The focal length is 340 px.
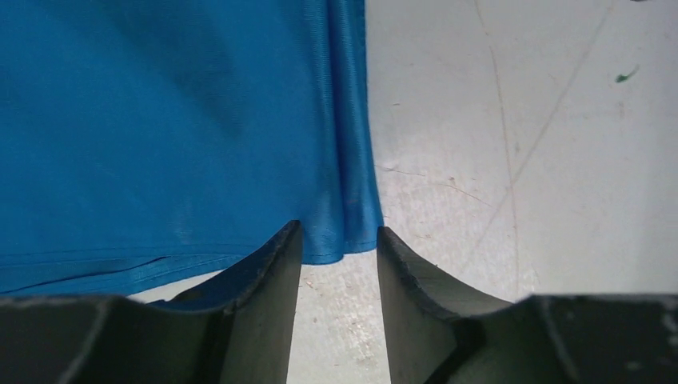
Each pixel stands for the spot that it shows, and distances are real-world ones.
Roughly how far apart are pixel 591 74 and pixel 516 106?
4.2 cm

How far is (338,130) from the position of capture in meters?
0.161

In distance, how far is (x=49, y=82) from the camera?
13.8 centimetres

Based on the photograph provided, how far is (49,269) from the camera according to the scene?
0.171 meters

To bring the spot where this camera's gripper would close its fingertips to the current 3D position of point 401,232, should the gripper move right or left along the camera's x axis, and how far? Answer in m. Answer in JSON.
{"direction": "right", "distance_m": 0.037}

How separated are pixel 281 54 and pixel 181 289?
136mm

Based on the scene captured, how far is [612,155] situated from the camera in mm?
199

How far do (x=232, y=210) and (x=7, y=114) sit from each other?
9.7 centimetres

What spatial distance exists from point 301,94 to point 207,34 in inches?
1.76

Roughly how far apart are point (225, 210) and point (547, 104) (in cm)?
17.5

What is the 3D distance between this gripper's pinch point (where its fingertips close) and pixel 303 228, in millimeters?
33

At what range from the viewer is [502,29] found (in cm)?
15.8

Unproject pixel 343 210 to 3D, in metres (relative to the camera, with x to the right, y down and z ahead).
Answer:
(0.001, 0.008, 0.175)

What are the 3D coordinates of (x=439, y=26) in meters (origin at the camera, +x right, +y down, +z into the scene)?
(0.044, -0.075, 0.153)

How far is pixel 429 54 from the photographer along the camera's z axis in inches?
6.19

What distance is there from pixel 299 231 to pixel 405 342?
7.3cm

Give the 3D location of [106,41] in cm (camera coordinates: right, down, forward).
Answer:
(-9.3, -6.0, 13.5)

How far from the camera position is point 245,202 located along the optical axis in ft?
0.562

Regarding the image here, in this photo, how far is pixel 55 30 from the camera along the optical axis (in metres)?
0.131

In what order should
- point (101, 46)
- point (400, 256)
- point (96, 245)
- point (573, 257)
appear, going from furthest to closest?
point (573, 257) > point (96, 245) > point (101, 46) > point (400, 256)

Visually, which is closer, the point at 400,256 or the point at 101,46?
the point at 400,256

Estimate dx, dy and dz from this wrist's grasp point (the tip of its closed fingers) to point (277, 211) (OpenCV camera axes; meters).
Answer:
(-0.030, -0.009, 0.025)

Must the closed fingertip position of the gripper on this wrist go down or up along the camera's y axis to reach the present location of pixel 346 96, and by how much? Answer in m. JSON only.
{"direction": "up", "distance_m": 0.061}

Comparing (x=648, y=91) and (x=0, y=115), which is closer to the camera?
(x=0, y=115)

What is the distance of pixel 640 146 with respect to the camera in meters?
0.199

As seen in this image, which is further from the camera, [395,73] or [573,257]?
[573,257]

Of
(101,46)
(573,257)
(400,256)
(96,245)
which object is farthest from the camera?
(573,257)
